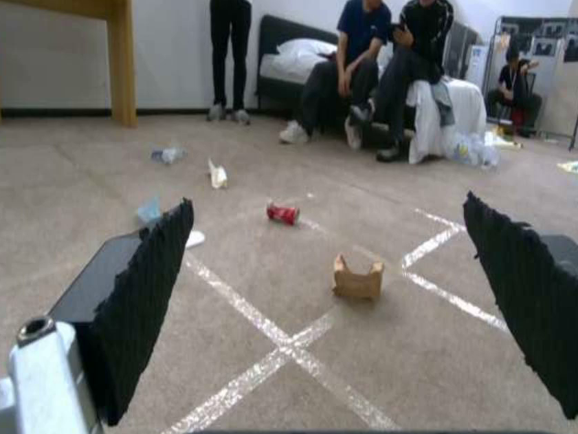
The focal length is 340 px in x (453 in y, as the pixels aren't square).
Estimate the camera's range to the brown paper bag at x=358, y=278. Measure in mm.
950mm
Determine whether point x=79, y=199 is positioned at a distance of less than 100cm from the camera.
no
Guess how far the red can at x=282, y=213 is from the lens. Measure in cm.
137.0cm
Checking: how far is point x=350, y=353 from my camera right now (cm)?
79.0cm
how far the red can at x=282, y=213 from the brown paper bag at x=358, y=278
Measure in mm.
496mm
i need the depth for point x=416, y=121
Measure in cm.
258.8cm
